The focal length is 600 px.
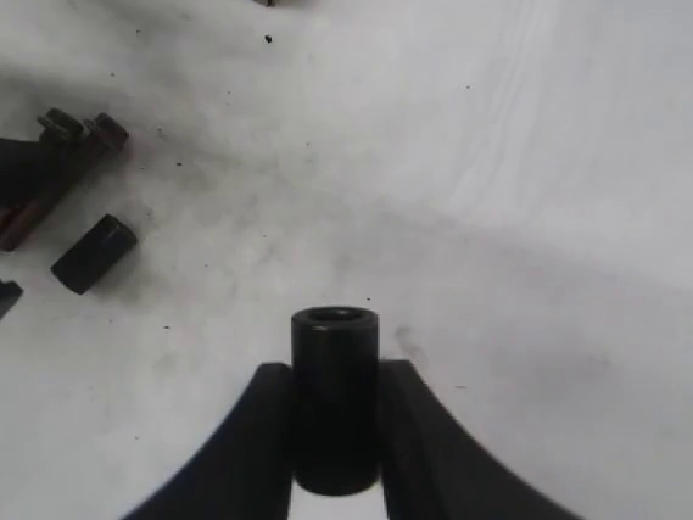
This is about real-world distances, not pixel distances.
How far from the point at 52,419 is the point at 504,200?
0.751ft

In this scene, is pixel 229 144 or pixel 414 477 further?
pixel 229 144

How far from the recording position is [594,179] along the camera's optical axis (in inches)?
11.58

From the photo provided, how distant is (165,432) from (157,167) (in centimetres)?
12.0

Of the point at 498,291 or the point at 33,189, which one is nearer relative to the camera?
the point at 33,189

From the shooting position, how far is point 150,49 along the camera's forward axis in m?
0.28

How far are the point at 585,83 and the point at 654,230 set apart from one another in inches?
3.12

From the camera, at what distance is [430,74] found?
0.29 metres

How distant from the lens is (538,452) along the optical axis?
28.5cm

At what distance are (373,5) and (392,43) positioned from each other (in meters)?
0.02

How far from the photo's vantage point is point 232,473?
79 millimetres

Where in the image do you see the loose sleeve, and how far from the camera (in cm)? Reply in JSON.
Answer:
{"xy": [94, 252], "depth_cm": 25.4}

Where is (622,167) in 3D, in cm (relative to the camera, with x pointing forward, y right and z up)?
(29.6, 13.5, 4.5)

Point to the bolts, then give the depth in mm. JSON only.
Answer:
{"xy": [105, 137], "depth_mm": 258}

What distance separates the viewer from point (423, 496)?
78 millimetres

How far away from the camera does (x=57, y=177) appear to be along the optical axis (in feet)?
0.85

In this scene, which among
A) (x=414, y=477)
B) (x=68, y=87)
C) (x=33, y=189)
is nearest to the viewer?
(x=414, y=477)

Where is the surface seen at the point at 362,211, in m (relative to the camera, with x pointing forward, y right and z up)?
(0.282, 0.007, 0.023)

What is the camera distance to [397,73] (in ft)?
0.94
